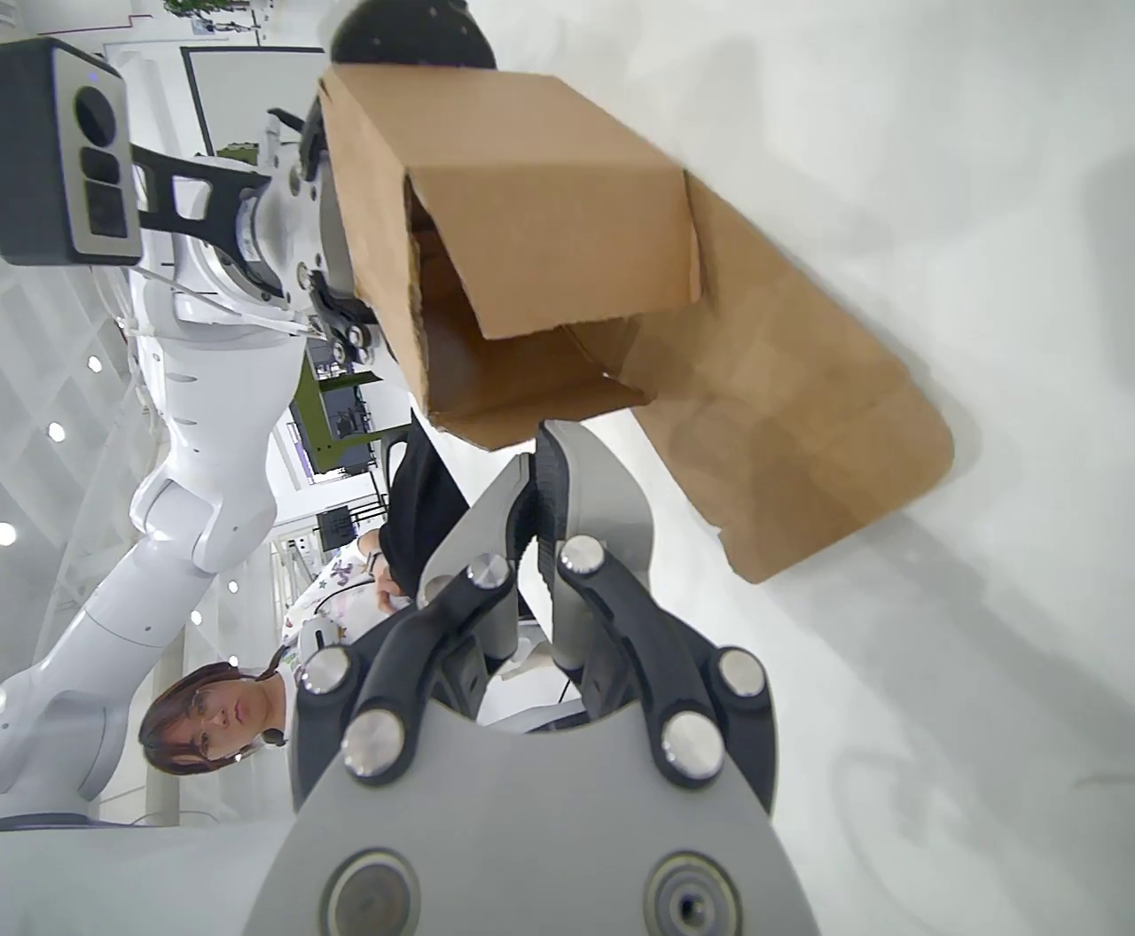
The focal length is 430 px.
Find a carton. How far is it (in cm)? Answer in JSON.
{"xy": [537, 264], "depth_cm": 10.1}
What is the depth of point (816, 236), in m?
0.092
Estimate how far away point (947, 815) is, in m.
0.097
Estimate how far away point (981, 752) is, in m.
0.087
